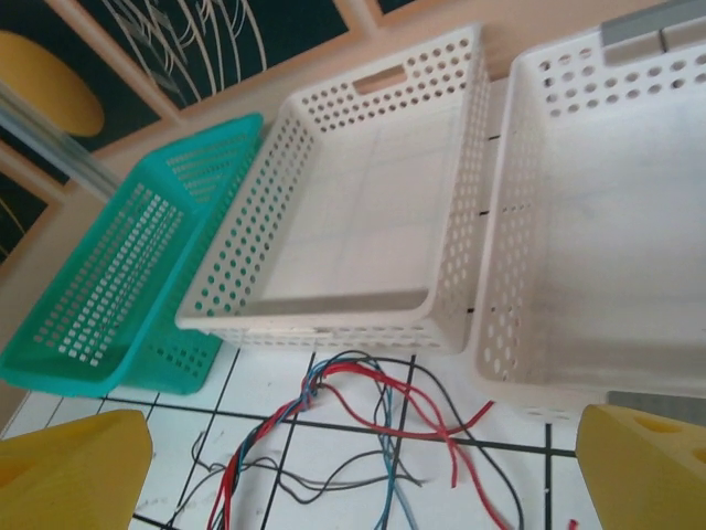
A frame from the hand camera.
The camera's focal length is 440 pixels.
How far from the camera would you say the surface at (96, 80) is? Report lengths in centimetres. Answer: 64.1 cm.
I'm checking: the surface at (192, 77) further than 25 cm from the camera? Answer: Yes.
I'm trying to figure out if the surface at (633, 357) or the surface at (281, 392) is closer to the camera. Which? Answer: The surface at (633, 357).
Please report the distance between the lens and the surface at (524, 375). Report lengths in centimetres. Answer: 28.5 cm.
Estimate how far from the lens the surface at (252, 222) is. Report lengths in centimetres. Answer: 47.8 cm.
